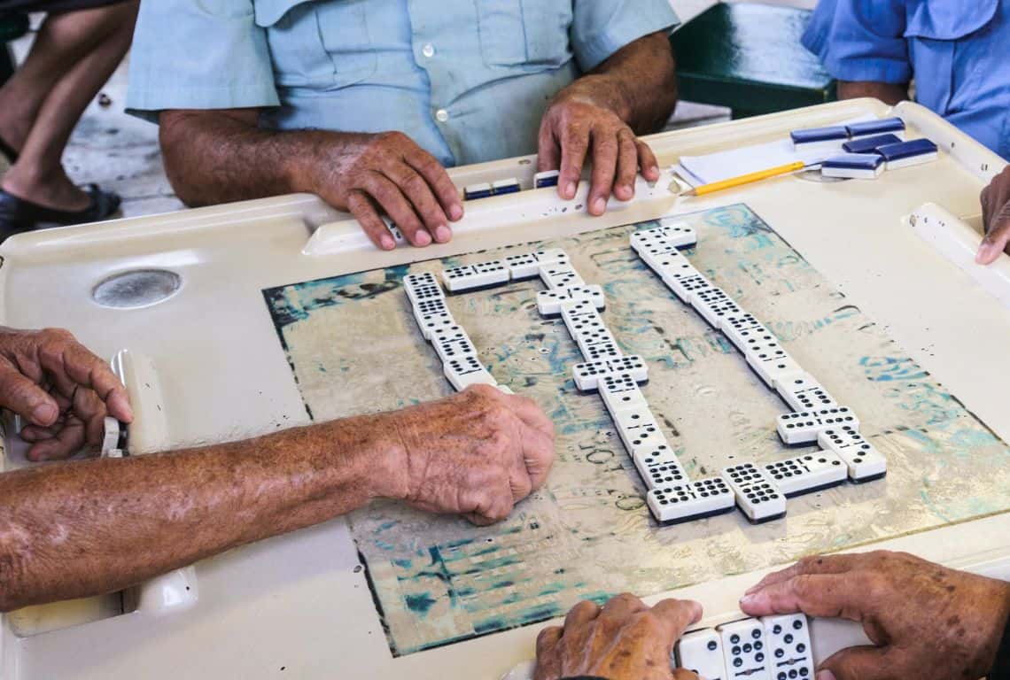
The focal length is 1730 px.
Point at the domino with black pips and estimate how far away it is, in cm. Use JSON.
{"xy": [813, 424], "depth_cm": 126.9}
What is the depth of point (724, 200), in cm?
159.7
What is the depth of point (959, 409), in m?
1.288
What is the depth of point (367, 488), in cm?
123.2
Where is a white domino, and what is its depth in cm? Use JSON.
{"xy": [807, 472], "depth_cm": 122.7}
